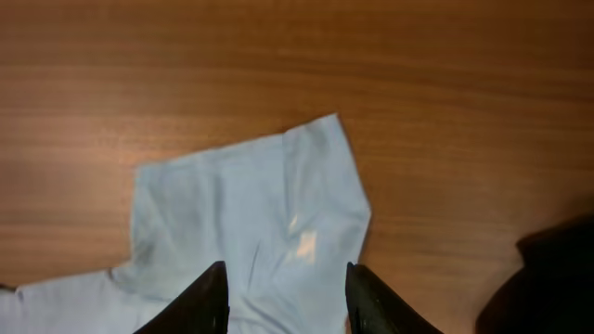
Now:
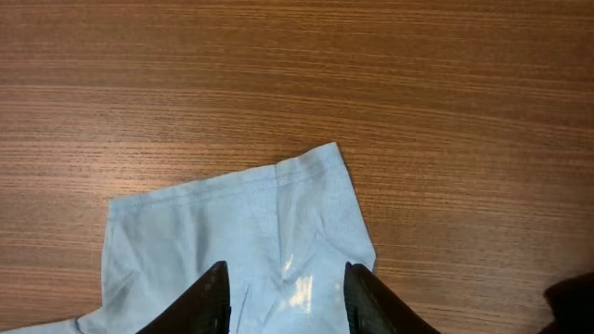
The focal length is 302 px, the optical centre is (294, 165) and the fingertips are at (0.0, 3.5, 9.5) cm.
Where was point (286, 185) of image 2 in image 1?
[292, 152]
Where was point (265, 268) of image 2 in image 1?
[274, 225]
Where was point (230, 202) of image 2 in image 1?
[243, 168]
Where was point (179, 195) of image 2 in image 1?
[197, 162]
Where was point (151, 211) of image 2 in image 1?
[173, 176]
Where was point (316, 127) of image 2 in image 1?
[319, 100]
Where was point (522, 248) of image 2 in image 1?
[497, 206]
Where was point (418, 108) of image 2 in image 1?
[409, 83]
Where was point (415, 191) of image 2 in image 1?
[405, 157]
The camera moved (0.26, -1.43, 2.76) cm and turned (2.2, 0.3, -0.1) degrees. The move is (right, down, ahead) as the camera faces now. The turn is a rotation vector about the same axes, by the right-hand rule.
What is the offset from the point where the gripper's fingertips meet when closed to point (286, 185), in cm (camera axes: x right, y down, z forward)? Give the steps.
Same point in image 1: (292, 152)
Lens distortion: small
With the camera's turn undone = (292, 152) rotated by (-2.2, -0.3, 0.1) degrees = (290, 164)
Disparity in y = 164 - 185 = -21 px
Pixels from centre = 164 - 165 = -1 px
Depth = (focal length · move down - pixels from centre · move ahead) / disparity = (302 · (-1.43) - (-1) · 2.76) / (-21) = (-431.86 - (-2.76)) / (-21) = -429.1 / (-21) = 20.4 cm
Right of the camera = (x - centre x) · depth / focal length = (286 - 294) · 20.4 / 302 = -0.5 cm
Down from the camera = (y - centre y) · depth / focal length = (185 - 165) · 20.4 / 302 = 1.4 cm
From the fingertips = (right, down, depth) - fingertips = (-0.5, 1.4, 20.4) - (0.0, 3.5, 9.5) = (-0.5, -2.1, 10.9) cm
Between the fingers? no
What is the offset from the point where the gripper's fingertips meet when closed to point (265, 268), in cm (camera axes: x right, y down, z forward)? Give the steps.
Same point in image 1: (274, 225)
Lens distortion: small
With the camera's turn undone = (274, 225) rotated by (-2.2, -0.3, 0.1) degrees = (272, 237)
Disparity in y = 237 - 268 = -31 px
Pixels from centre = 237 - 165 = 72 px
Depth = (focal length · move down - pixels from centre · move ahead) / disparity = (302 · (-1.43) - 72 · 2.76) / (-31) = (-431.86 - 198.72) / (-31) = -630.58 / (-31) = 20.3 cm
Right of the camera = (x - centre x) · depth / focal length = (265 - 294) · 20.3 / 302 = -1.9 cm
Down from the camera = (y - centre y) · depth / focal length = (268 - 165) · 20.3 / 302 = 6.9 cm
From the fingertips = (right, down, depth) - fingertips = (-1.9, 6.9, 20.3) - (0.0, 3.5, 9.5) = (-1.9, 3.4, 10.8) cm
Between the fingers? no
